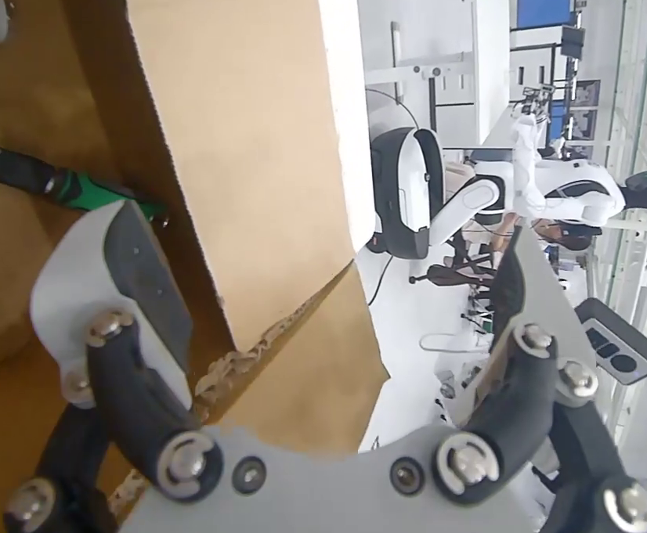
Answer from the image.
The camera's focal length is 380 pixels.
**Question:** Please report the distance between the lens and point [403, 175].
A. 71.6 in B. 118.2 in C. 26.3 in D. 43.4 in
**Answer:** A

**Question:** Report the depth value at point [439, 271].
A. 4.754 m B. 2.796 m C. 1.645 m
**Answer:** B

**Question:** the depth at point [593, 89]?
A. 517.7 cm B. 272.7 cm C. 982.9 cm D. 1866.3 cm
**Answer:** A

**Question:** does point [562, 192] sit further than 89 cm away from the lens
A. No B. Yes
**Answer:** B

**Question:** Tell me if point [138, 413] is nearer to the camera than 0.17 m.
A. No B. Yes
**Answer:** B

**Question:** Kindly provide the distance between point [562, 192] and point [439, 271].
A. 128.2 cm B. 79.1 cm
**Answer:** A

